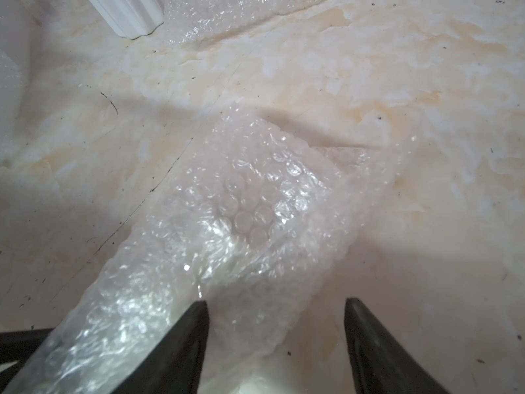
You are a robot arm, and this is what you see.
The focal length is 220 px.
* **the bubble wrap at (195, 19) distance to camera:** 235mm.
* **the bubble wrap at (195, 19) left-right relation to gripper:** Left.
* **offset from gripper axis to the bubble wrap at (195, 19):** Left by 86mm and up by 138mm.
